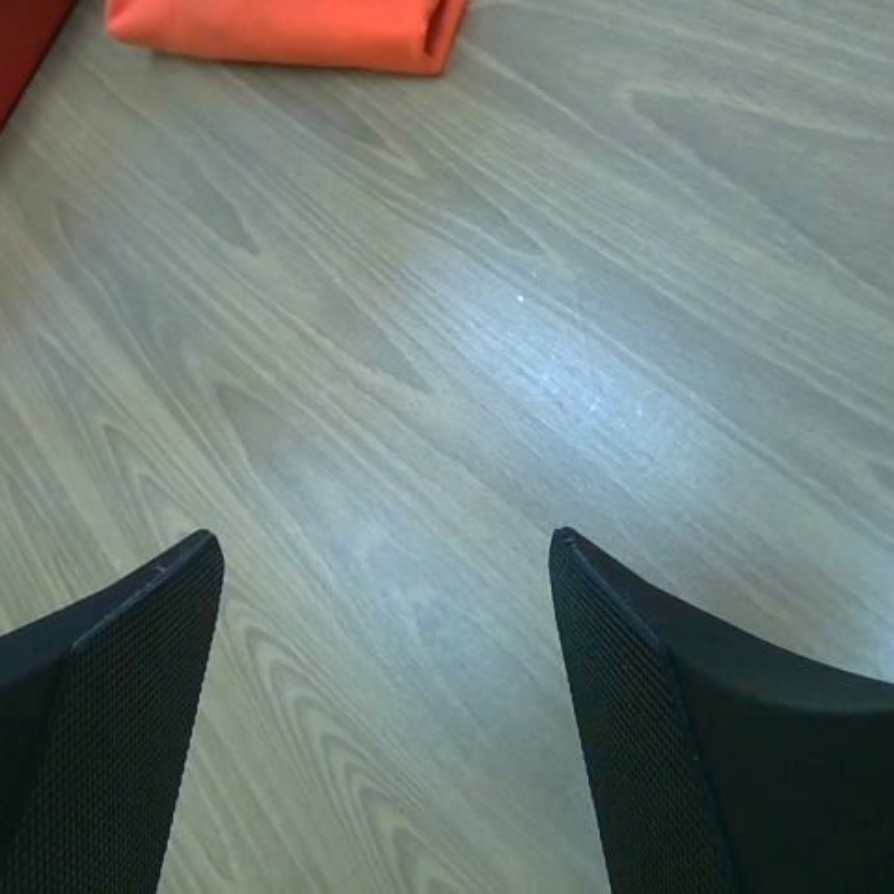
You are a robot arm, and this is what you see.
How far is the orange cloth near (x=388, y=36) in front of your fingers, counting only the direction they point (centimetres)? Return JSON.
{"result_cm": 28}
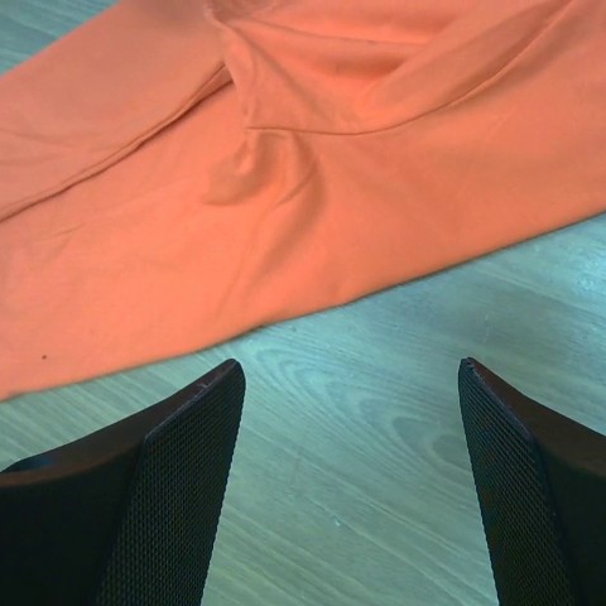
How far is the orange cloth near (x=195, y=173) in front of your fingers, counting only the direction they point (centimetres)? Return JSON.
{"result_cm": 17}
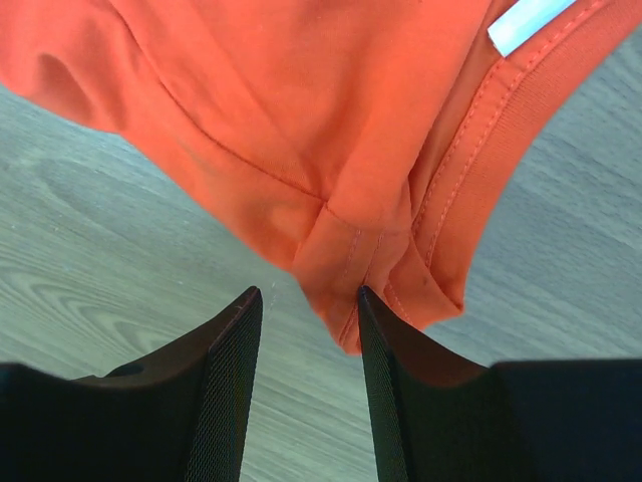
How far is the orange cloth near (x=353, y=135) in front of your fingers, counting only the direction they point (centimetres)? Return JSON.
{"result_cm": 4}
